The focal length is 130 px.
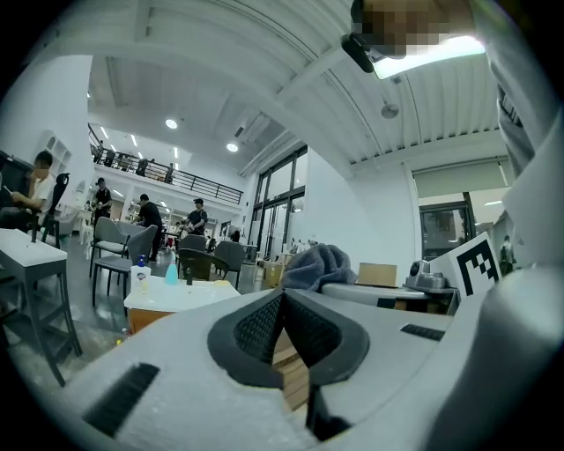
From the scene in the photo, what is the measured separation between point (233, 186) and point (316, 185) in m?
4.527

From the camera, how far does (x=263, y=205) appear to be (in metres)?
5.387

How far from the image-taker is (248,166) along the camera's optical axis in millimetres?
5754

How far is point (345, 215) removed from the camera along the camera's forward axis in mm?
2472

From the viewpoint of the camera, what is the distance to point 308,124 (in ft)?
5.044

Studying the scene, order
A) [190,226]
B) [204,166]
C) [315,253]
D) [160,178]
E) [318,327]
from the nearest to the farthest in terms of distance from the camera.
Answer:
[318,327] < [315,253] < [190,226] < [160,178] < [204,166]

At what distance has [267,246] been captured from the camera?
467.2 centimetres

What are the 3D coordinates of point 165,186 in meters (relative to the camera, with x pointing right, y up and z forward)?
(-4.634, 1.482, 4.177)

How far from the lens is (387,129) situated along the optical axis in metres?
1.394

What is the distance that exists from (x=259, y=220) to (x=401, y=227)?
15.248 feet

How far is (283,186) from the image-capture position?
4.712 meters

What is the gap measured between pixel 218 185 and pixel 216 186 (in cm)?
9.2

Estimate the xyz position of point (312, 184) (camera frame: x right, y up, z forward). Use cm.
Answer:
(79.3, 101.6, 333.0)

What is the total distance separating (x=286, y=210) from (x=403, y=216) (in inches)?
123.66

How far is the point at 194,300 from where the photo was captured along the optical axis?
0.564 meters

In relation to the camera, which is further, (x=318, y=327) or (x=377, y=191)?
(x=377, y=191)

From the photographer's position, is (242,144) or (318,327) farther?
(242,144)

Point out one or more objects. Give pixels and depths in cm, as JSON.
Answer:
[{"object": "cabinet", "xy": [172, 300], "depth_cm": 48.9}]
